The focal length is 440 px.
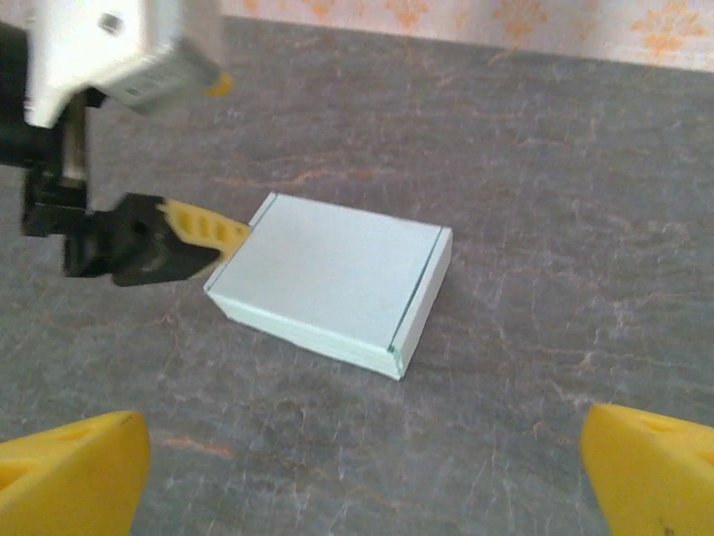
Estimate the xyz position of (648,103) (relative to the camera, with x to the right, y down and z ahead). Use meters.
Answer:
(0.269, -0.151, 0.405)

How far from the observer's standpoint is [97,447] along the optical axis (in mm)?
78

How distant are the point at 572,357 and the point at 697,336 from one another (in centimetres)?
7.7

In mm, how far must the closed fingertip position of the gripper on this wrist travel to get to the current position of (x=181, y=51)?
129

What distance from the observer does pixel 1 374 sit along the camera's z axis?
35.7 centimetres

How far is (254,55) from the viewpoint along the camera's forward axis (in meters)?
0.618

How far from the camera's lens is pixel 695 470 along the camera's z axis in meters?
0.064

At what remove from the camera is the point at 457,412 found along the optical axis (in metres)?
0.270

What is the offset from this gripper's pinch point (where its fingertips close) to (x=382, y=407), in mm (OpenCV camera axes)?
(13, 57, 188)

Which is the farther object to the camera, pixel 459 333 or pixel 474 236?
pixel 474 236

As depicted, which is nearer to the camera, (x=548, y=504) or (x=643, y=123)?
(x=548, y=504)

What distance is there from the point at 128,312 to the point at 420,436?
0.873ft

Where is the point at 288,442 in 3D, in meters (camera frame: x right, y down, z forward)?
(-0.047, 0.114, 0.279)

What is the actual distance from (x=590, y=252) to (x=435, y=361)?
0.143 metres

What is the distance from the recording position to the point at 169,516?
26.5cm

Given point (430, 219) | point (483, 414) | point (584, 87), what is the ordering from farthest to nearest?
point (584, 87), point (430, 219), point (483, 414)

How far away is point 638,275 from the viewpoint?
30.2cm

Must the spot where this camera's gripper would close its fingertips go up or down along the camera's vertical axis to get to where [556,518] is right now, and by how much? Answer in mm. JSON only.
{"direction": "down", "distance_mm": 99}

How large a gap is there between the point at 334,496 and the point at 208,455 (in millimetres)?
90

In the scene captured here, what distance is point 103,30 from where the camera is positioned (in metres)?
0.137

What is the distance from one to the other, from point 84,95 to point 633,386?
0.325 metres

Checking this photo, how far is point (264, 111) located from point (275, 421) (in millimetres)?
375

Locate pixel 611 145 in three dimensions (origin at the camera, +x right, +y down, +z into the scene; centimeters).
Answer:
(22.1, -10.5, 38.1)

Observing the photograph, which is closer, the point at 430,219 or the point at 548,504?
the point at 548,504

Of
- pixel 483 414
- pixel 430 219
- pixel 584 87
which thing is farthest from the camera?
pixel 584 87

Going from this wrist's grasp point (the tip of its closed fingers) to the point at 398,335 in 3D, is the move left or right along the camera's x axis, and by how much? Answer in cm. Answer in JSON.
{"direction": "right", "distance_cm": 2.2}

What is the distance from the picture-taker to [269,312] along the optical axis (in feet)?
0.964
